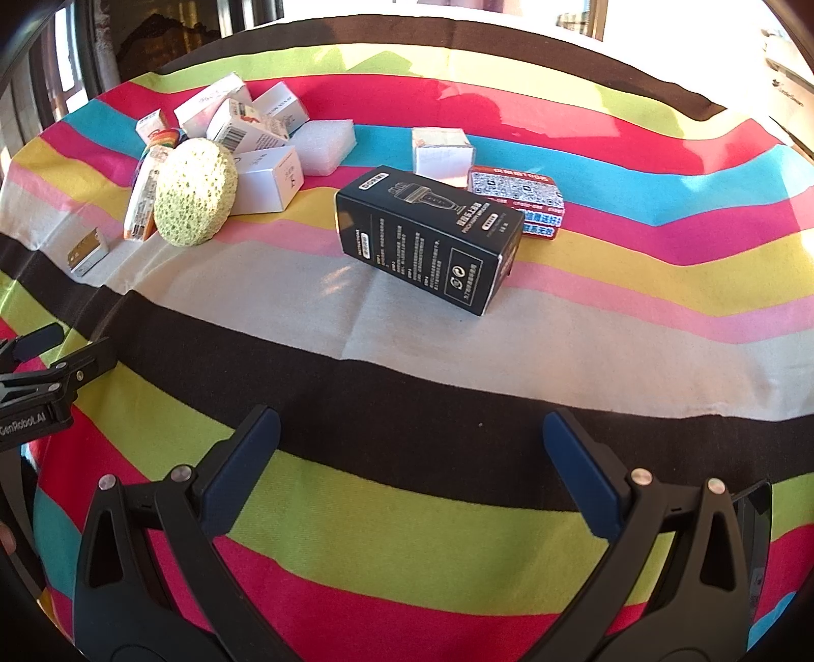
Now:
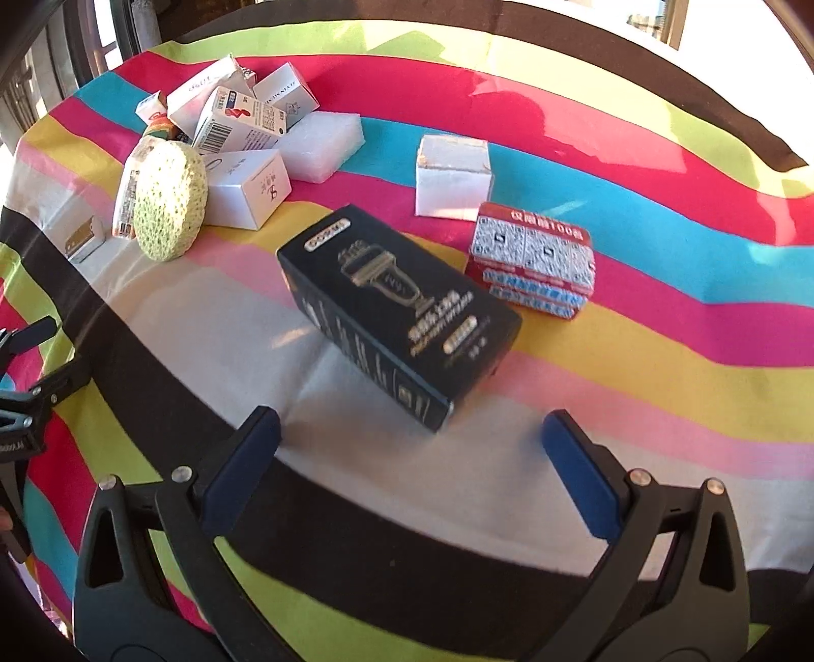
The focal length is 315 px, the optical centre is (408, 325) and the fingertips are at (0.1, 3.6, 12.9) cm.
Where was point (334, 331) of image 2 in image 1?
[387, 251]
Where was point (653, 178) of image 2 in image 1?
[594, 143]
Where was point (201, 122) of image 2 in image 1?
[214, 129]
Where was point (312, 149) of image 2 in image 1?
[320, 146]
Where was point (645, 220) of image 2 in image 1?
[592, 174]
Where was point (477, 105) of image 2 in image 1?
[445, 107]
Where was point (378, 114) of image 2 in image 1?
[365, 121]
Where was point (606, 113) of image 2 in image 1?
[549, 100]
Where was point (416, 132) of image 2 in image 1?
[399, 132]
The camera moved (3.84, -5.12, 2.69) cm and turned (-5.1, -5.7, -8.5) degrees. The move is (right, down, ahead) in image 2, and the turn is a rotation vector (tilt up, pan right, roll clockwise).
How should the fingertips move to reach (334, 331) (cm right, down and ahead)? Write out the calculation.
Match in image 1: (387, 251)
Lens distortion: small
Corrected for the turn = (387, 251) rotated by (5.1, 5.7, 8.5) degrees = (432, 221)
Shift in y = 221 - 331 = -110 px
Pixels from centre = 221 - 325 = -104 px
Depth = (focal length × move down - pixels from centre × move ahead) / shift = (315 × (-5.12) - (-104) × 2.69) / (-110) = (-1612.8 - (-279.76)) / (-110) = -1333.04 / (-110) = 12.1 cm
Right of the camera = (x - centre x) × depth / focal length = (334 - 408) × 12.1 / 315 = -2.8 cm
Down from the camera = (y - centre y) × depth / focal length = (331 - 325) × 12.1 / 315 = 0.2 cm
Offset = (right, down, depth) - fingertips = (-2.8, 0.2, 12.1) - (0.1, 3.6, 12.9) = (-2.9, -3.4, -0.8) cm
Would closing now pinch that exact spot? no
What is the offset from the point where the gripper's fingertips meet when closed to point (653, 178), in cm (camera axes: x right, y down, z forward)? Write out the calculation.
Match in image 1: (594, 143)
Lens distortion: too large to triangulate
Depth by eye ≈ 16.1 cm
Right of the camera ≈ 18.3 cm
Down from the camera ≈ -10.9 cm
Offset = (right, down, depth) - fingertips = (18.3, -10.9, 16.1) - (0.1, 3.6, 12.9) = (18.2, -14.5, 3.2) cm
Would closing now pinch that exact spot? no
